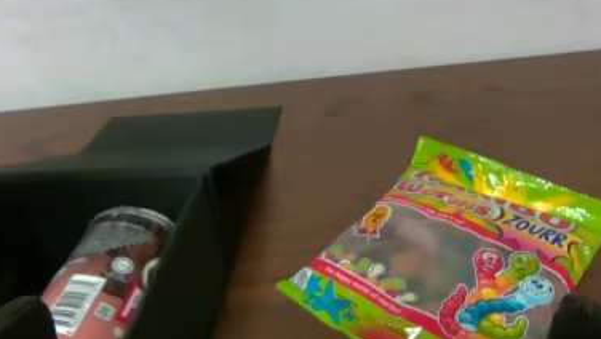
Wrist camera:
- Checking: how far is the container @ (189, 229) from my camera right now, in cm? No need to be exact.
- 28 cm.
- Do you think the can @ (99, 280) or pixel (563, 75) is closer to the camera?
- The can @ (99, 280).
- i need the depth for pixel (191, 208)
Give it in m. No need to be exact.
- 0.28 m.
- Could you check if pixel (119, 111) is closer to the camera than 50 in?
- Yes.
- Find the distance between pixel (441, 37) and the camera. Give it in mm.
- 581 mm.
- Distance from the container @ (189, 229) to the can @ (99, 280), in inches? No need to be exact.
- 2 in.
